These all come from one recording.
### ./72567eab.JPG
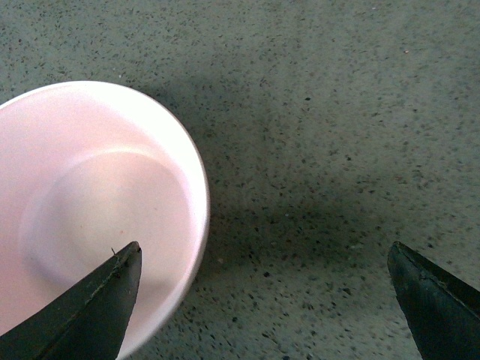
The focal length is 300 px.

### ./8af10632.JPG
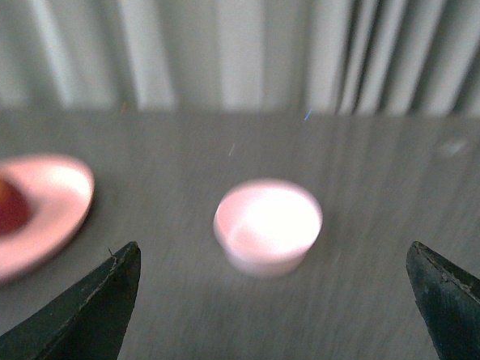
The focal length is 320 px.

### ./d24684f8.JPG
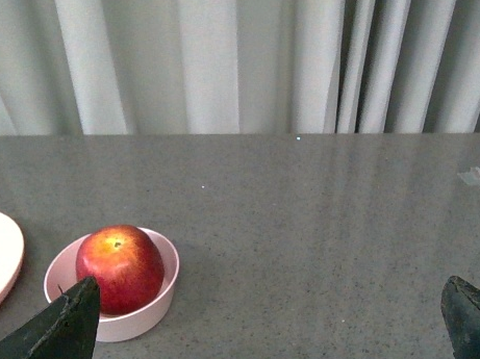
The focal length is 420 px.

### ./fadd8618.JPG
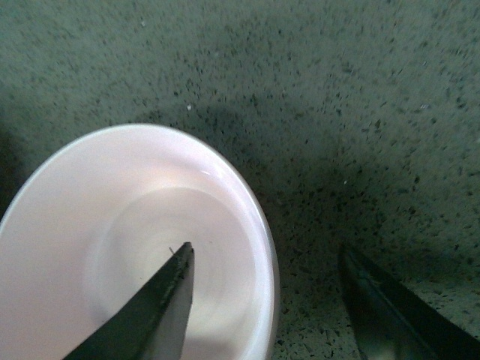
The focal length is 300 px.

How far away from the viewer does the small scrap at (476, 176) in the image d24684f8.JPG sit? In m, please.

0.607

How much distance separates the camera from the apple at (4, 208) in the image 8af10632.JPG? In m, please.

0.382

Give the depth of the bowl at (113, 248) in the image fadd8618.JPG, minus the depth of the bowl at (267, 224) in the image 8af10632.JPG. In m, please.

-0.270

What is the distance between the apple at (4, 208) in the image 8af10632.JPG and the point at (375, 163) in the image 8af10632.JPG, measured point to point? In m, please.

0.531

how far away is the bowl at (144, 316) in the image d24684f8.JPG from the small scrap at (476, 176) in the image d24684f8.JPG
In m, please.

0.512

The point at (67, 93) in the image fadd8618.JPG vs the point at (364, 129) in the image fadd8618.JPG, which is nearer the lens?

point at (364, 129) in the image fadd8618.JPG

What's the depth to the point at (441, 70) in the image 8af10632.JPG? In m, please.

0.629

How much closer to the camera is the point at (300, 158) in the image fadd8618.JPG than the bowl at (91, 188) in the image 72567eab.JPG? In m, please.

0.022

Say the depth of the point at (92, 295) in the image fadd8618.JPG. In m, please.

0.145

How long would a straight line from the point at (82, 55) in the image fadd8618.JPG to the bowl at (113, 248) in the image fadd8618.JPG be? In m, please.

0.135

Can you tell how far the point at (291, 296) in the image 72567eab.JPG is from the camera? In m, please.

0.140

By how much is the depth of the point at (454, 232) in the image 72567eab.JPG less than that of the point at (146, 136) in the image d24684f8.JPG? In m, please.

0.581

